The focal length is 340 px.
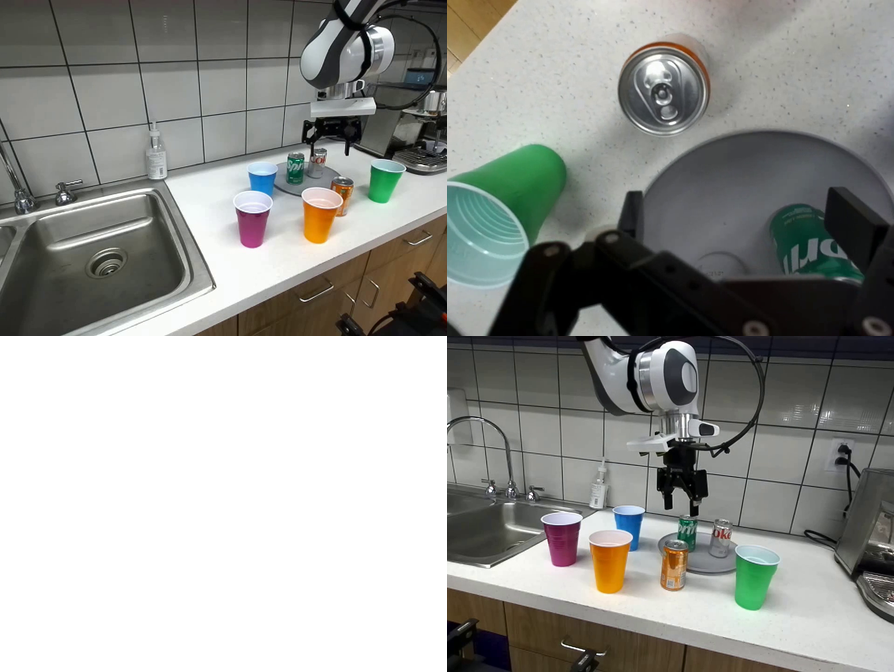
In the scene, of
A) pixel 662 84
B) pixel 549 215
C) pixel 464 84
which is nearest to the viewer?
pixel 662 84

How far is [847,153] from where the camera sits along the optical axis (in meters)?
0.305

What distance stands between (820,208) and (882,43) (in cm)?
15.0

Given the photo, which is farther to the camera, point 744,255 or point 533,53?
point 744,255

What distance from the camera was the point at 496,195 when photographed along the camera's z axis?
9.06 inches

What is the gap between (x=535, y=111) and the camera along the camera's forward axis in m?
0.318

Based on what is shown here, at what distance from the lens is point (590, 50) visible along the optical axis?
11.51 inches

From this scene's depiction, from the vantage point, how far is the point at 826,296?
0.296 feet

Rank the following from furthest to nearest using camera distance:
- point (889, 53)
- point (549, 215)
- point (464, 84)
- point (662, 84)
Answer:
1. point (549, 215)
2. point (464, 84)
3. point (889, 53)
4. point (662, 84)

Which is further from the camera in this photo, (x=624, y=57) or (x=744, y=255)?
(x=744, y=255)

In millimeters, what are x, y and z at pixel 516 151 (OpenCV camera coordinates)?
(-140, -15, 311)

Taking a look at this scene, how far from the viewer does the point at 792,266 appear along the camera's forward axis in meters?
0.266

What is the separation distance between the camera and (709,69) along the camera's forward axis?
289 millimetres

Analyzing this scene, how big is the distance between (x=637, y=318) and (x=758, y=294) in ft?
0.118

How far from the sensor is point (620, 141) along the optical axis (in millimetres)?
322

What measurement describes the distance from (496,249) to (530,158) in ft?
0.264

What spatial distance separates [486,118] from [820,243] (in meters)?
0.317

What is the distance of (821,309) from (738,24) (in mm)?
242

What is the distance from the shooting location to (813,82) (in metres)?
0.287

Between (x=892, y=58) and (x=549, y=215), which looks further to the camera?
(x=549, y=215)

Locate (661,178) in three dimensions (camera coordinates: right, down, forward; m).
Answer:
(-0.008, 0.010, 0.330)

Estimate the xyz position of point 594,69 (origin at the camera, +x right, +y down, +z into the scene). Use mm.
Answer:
(-66, -85, 298)

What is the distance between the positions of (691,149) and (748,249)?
0.408ft
